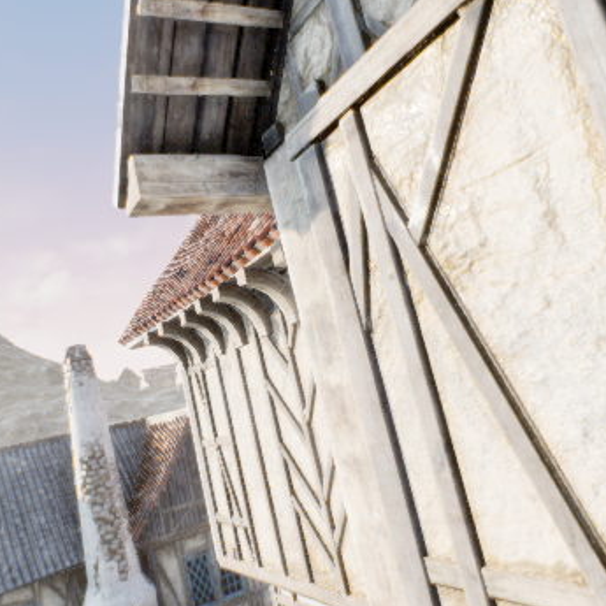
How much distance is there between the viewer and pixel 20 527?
41.1 ft

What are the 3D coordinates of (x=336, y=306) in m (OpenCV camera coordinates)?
(0.13, 0.02, 2.55)

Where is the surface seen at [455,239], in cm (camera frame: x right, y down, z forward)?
(51, -21, 206)

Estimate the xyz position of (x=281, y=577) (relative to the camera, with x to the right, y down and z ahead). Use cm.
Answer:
(-24, 269, 548)

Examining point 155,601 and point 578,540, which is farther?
point 155,601

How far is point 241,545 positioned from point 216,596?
30.4 ft

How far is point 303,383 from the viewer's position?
4949 millimetres

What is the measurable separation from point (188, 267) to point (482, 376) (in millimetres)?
4915

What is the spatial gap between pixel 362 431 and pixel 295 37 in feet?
6.66

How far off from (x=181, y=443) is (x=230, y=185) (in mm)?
12067

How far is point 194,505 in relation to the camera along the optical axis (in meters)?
14.1

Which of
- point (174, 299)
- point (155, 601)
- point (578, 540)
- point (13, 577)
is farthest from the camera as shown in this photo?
point (155, 601)

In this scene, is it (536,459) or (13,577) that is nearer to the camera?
(536,459)

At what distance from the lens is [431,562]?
2.26 metres

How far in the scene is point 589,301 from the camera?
173 centimetres

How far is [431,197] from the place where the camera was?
6.86 ft

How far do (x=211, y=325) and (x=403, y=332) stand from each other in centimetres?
405

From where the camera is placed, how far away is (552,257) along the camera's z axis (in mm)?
1797

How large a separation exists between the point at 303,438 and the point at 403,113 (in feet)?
11.1

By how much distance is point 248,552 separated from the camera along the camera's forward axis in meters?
6.04

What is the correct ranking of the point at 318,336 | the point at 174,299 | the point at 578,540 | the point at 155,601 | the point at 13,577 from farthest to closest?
the point at 155,601
the point at 13,577
the point at 174,299
the point at 318,336
the point at 578,540

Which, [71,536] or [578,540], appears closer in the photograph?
[578,540]

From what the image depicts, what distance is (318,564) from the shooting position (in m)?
5.03
